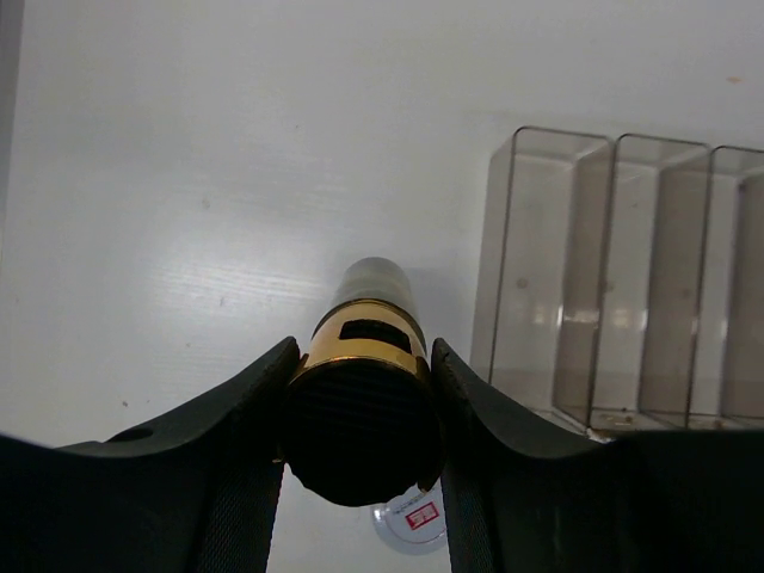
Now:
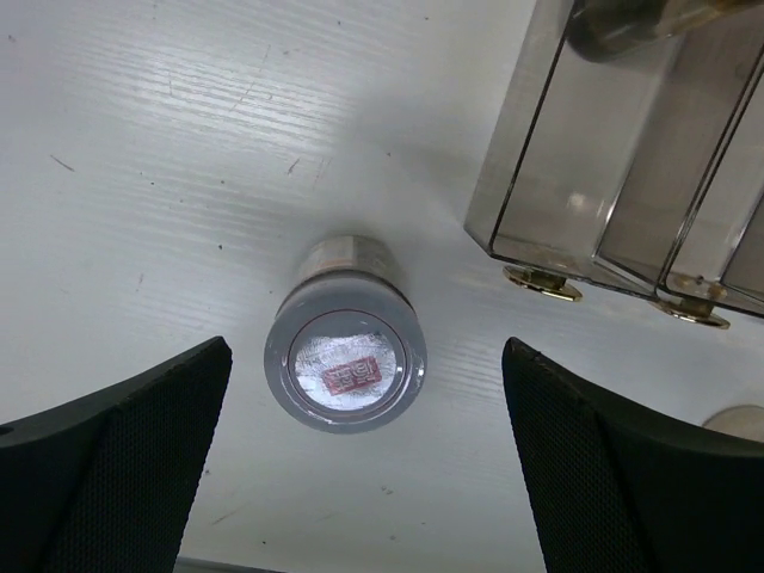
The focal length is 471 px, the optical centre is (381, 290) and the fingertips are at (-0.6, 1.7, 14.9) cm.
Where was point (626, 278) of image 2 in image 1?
[570, 423]
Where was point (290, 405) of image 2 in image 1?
[389, 540]
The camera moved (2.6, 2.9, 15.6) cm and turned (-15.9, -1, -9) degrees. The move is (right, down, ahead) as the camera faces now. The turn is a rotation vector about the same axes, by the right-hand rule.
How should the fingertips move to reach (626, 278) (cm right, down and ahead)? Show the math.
In image 1: (570, 423)
Lens distortion: small
With the camera's turn undone = (570, 423) rotated by (15.9, 1, 9) degrees = (558, 317)
Disparity in x = 558 - 626 = -68 px
Pixels from centre = 558 - 381 = 177 px
Depth = (focal length * move right - pixels from centre * move ahead) / disparity = (471 * 2.6 - 177 * 15.6) / (-68) = (1224.6 - 2761.2) / (-68) = -1536.6 / (-68) = 22.6 cm
Right of the camera = (x - centre x) * depth / focal length = (626 - 381) * 22.6 / 471 = 11.8 cm
Down from the camera = (y - centre y) * depth / focal length = (278 - 290) * 22.6 / 471 = -0.6 cm
Offset = (right, down, depth) - fingertips = (11.8, -0.6, 22.6) - (-0.6, 1.7, 14.9) = (12.4, -2.3, 7.7) cm
If I closed now, would that point be between the fingertips? no
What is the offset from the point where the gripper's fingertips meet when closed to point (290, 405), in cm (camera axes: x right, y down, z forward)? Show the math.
In image 1: (389, 540)
Lens distortion: small
With the camera's turn undone = (389, 540) rotated by (15.9, 1, 9) degrees = (370, 390)
Disparity in x = 370 - 290 = 80 px
Pixels from centre = 370 - 381 = -11 px
Depth = (focal length * move right - pixels from centre * move ahead) / disparity = (471 * 2.6 - (-11) * 15.6) / 80 = (1224.6 - (-171.6)) / 80 = 1396.2 / 80 = 17.5 cm
Right of the camera = (x - centre x) * depth / focal length = (290 - 381) * 17.5 / 471 = -3.4 cm
Down from the camera = (y - centre y) * depth / focal length = (405 - 290) * 17.5 / 471 = 4.3 cm
Offset = (right, down, depth) - fingertips = (-3.4, 4.3, 17.5) - (-0.6, 1.7, 14.9) = (-2.8, 2.6, 2.6) cm
If I closed now, would that point be between the fingertips? no
